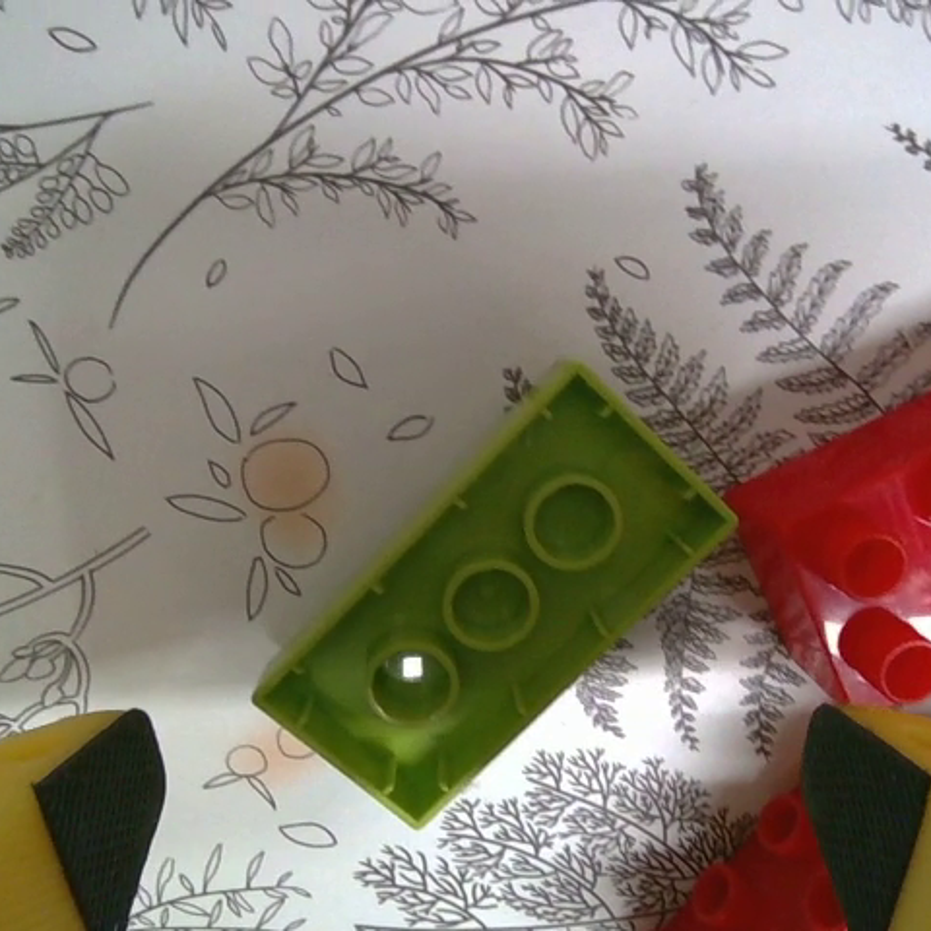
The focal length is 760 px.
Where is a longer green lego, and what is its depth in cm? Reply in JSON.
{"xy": [573, 522], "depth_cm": 10.5}
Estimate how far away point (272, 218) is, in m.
0.103
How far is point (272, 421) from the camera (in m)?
0.109
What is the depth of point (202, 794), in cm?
12.1
